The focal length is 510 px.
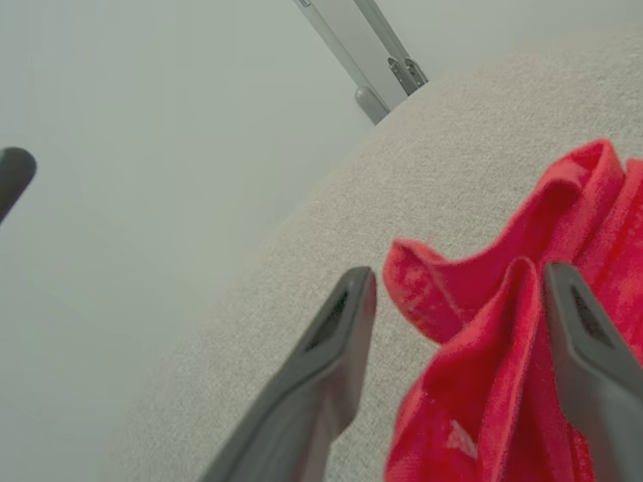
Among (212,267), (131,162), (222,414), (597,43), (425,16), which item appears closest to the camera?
(222,414)

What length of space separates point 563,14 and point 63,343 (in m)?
1.009

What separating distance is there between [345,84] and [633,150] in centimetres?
92.8

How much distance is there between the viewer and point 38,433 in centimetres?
94.4

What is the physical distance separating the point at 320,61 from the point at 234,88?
182 mm

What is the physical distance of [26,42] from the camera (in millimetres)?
922

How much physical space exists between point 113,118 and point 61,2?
0.634ft

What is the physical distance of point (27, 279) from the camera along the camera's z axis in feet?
3.292

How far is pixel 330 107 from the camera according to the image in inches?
43.51

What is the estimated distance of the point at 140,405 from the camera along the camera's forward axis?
404 mm

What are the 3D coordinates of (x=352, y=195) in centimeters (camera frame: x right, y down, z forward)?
(2.5, -3.6, 41.6)

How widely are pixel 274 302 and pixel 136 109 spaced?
0.743 meters

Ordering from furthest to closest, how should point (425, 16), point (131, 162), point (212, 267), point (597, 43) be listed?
point (212, 267) → point (131, 162) → point (425, 16) → point (597, 43)

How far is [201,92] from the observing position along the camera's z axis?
1019 millimetres

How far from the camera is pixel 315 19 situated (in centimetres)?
105.9

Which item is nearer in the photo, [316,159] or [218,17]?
[218,17]

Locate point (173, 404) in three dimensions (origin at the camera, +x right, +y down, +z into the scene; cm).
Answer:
(-9.4, 10.7, 36.6)

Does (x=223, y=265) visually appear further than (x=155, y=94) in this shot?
Yes

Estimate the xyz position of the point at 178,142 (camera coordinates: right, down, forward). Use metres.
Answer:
(-0.257, -0.182, 1.030)

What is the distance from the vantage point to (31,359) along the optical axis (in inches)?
39.02

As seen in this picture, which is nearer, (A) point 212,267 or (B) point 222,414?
(B) point 222,414

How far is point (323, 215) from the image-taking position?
425 millimetres

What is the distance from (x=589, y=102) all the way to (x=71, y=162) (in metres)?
0.909
